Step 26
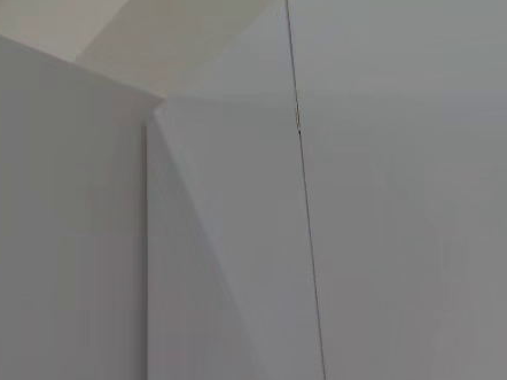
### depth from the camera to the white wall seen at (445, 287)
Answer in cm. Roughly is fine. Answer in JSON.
{"estimate_cm": 64}

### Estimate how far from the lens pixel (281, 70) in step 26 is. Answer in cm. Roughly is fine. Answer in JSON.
{"estimate_cm": 93}

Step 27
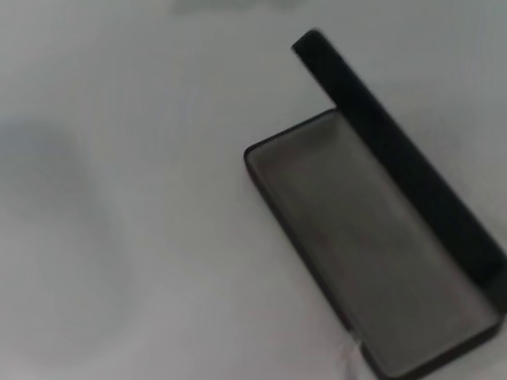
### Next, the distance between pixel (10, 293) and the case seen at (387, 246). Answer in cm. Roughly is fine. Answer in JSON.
{"estimate_cm": 20}

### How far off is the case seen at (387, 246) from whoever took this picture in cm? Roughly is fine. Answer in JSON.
{"estimate_cm": 35}

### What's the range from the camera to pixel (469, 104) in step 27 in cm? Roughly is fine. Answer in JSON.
{"estimate_cm": 41}

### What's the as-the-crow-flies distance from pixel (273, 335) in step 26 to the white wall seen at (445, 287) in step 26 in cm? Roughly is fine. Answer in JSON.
{"estimate_cm": 26}

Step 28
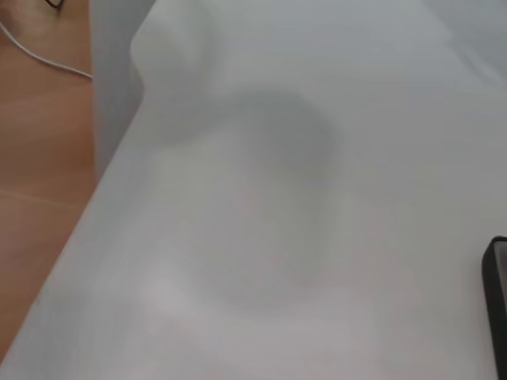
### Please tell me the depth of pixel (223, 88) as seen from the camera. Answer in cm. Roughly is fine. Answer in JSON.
{"estimate_cm": 42}

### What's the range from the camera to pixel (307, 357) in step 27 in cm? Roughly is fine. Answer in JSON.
{"estimate_cm": 33}

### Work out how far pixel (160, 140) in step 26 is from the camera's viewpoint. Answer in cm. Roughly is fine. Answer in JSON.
{"estimate_cm": 117}

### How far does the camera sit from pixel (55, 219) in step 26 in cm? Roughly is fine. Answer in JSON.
{"estimate_cm": 105}

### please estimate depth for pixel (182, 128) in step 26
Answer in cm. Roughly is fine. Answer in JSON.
{"estimate_cm": 112}

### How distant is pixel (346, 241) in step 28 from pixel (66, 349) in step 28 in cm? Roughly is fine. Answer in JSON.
{"estimate_cm": 14}

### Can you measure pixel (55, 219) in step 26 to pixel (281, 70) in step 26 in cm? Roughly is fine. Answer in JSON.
{"estimate_cm": 40}

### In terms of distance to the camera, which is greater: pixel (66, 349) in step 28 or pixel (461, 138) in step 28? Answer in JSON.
{"estimate": "pixel (461, 138) in step 28"}

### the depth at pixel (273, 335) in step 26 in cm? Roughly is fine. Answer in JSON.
{"estimate_cm": 83}

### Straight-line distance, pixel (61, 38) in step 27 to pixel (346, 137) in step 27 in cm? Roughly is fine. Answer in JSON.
{"estimate_cm": 22}

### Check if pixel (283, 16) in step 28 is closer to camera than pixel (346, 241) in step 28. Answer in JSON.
{"estimate": false}

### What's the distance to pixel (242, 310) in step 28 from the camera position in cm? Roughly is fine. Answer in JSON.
{"estimate_cm": 31}

